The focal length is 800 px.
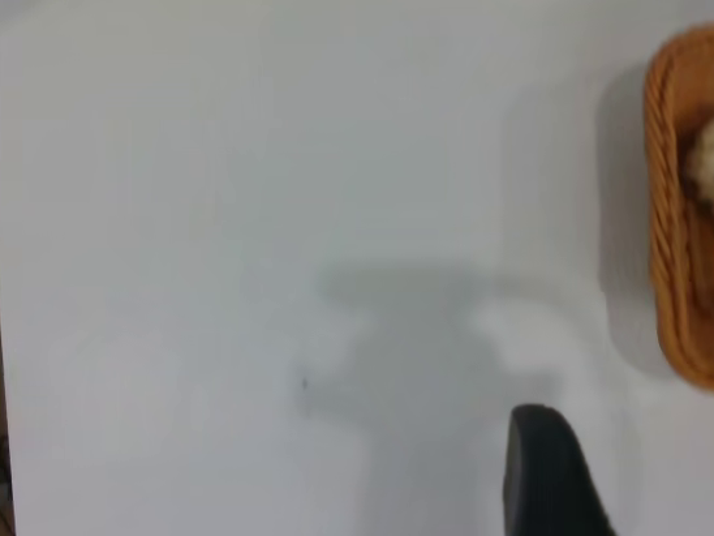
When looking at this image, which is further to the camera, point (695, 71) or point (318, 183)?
point (318, 183)

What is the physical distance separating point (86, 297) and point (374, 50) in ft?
0.857

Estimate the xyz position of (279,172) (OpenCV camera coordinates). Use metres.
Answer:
(-0.053, -0.065, 0.547)

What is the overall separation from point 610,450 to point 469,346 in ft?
0.358

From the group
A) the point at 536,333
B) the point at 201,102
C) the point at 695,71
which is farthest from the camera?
the point at 201,102

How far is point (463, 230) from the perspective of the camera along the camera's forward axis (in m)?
0.528

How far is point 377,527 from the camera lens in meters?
0.521

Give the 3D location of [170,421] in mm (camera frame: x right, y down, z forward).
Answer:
(-127, 105, 544)

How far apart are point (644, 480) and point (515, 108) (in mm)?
252

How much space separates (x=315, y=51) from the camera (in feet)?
1.802

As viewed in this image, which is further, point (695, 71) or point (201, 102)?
point (201, 102)

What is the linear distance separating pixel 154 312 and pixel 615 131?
0.331 meters

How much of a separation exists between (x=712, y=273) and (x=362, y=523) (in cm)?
27.2

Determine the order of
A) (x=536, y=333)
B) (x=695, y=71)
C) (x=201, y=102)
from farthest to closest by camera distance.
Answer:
(x=201, y=102)
(x=536, y=333)
(x=695, y=71)

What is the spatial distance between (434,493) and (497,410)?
2.67 inches

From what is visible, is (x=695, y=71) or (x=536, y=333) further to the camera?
(x=536, y=333)

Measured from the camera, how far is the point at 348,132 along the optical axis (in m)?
0.543

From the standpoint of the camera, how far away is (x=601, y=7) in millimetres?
527

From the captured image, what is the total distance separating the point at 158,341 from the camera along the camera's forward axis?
0.549 meters

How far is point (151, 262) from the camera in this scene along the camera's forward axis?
21.81 inches

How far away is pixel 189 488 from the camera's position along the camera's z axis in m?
0.539

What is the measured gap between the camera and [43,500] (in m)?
0.552

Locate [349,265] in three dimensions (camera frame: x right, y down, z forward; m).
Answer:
(-0.005, -0.002, 0.536)
